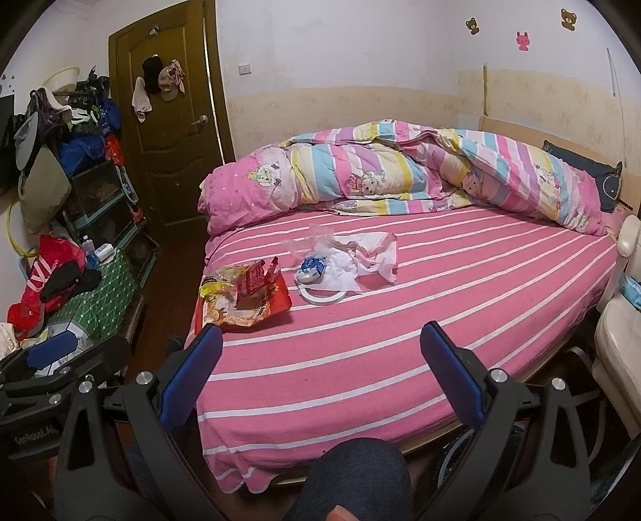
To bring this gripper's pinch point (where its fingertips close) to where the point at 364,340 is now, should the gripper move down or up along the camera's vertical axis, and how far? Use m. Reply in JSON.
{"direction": "down", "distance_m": 0.103}

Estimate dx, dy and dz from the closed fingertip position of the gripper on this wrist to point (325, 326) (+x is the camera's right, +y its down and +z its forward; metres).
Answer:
(0.007, 0.085, 0.302)

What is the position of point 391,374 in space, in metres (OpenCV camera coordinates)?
(0.110, 0.185, 0.349)

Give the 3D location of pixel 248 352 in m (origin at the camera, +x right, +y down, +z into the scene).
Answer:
(-0.126, 0.163, 0.391)

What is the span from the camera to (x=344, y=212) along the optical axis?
2.629ft

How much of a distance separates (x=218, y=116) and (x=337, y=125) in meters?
0.88

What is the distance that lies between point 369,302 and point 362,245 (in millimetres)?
139

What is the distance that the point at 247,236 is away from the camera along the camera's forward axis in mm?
737

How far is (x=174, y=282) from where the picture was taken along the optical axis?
4.508ft

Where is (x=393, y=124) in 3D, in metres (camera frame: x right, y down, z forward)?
(0.270, -0.501, 0.809)

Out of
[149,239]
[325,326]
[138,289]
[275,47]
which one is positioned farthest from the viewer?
[149,239]

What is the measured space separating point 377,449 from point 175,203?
1960 mm

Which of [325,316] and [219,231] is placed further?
[219,231]

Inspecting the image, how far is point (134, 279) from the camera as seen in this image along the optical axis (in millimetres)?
1067

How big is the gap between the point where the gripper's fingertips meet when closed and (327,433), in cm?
28.7

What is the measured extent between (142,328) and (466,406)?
145.8 cm

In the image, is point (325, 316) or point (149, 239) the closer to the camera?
point (325, 316)

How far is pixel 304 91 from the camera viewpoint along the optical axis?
150.0 cm

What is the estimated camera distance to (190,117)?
1322 mm

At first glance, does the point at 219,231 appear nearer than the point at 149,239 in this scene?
Yes

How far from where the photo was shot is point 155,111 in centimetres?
121.7

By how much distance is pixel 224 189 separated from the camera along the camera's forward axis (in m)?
0.78

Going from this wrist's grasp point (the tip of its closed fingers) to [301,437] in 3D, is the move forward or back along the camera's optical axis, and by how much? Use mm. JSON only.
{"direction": "forward", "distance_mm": 170}

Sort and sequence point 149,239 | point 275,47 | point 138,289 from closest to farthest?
point 138,289
point 275,47
point 149,239

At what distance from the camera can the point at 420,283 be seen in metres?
0.50

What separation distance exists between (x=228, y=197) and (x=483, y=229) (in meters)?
0.84

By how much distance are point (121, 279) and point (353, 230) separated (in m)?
1.11
